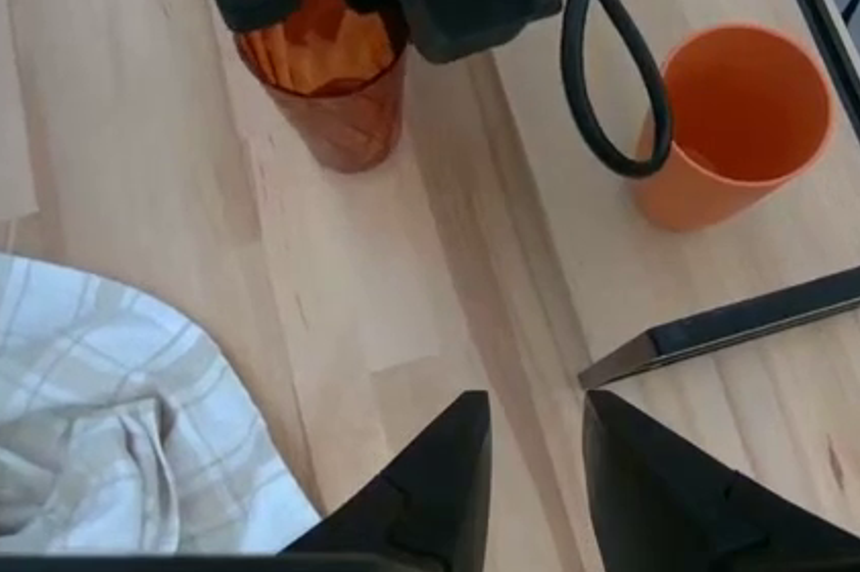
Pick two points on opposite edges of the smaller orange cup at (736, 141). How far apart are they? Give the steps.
Real size ≈ 9.0 cm
Edges: (716, 222), (764, 30)
Apparent size = √((764 - 716)² + (222 - 30)²) = 198 px
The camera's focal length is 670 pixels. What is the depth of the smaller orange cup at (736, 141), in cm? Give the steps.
Depth = focal length × real size / apparent size = 670 × 9.0 / 198 = 30.5 cm
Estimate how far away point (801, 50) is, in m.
0.29
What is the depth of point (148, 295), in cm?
41.2
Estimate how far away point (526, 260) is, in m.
0.43
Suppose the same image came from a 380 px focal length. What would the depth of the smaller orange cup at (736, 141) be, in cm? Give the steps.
Depth = focal length × real size / apparent size = 380 × 9.0 / 198 = 17.3 cm
